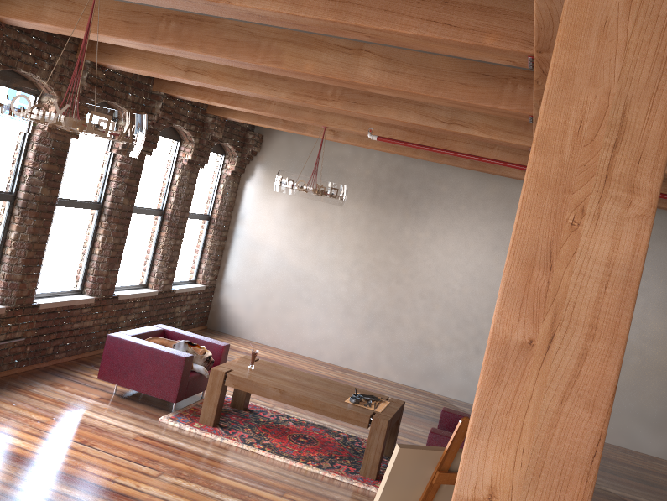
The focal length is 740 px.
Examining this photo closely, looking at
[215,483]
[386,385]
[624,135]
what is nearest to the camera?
[624,135]

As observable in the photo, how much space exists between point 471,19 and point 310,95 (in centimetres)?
336

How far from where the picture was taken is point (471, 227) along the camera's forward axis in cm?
1068

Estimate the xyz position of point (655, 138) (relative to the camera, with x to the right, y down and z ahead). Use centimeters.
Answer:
(71, -25, 162)

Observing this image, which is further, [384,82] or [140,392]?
[140,392]

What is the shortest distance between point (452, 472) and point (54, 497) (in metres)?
3.44

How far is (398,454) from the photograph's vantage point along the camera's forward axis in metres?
2.56

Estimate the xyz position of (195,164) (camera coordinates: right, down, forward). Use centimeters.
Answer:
(-187, -116, 1001)

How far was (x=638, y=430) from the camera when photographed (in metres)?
10.1

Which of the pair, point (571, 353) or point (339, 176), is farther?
point (339, 176)

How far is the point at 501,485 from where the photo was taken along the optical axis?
171 cm

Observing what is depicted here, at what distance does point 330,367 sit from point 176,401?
405 centimetres

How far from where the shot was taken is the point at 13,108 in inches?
137

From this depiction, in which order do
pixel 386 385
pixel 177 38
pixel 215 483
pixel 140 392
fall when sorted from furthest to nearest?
pixel 386 385 > pixel 140 392 > pixel 215 483 > pixel 177 38

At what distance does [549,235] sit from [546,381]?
1.07 feet

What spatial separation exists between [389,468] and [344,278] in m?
8.59

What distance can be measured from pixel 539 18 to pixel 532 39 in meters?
0.65

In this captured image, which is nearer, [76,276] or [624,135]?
[624,135]

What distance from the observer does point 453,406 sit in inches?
405

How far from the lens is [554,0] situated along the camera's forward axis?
7.43ft

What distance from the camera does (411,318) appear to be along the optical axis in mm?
10905

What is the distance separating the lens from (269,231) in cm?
1147

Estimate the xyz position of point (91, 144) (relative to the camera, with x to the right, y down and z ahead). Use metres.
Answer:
(-1.17, -0.51, 3.57)
